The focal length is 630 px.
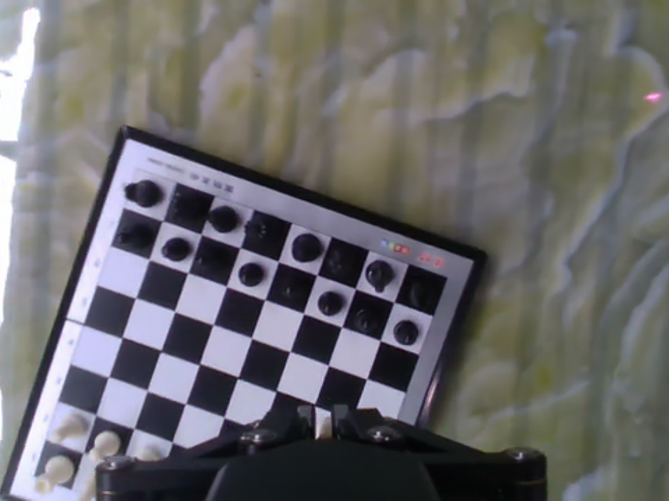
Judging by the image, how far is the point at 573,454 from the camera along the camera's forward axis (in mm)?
358

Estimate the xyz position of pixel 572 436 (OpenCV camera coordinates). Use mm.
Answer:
(134, 105, 357)

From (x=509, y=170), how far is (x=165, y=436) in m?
0.239

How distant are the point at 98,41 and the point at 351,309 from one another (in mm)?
205

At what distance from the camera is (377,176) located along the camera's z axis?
0.351 m

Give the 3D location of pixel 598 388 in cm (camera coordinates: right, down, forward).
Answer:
(14.8, 7.8, 35.5)

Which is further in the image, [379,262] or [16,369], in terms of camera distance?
[16,369]

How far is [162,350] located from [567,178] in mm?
242

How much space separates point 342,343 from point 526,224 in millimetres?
121

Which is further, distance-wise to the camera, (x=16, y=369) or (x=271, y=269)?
(x=16, y=369)

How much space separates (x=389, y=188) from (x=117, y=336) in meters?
0.170

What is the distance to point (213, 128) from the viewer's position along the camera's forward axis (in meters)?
0.352

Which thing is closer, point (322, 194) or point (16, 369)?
point (322, 194)

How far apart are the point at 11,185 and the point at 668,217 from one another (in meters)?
0.366

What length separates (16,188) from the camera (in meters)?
0.357

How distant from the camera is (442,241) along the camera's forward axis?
1.108 ft

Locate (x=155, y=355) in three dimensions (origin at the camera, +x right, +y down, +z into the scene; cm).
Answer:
(-9.7, 5.7, 34.4)

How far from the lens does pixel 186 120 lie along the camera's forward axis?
1.155 feet

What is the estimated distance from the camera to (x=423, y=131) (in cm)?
34.9

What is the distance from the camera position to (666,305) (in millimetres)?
351

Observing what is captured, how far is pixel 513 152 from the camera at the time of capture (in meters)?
0.348
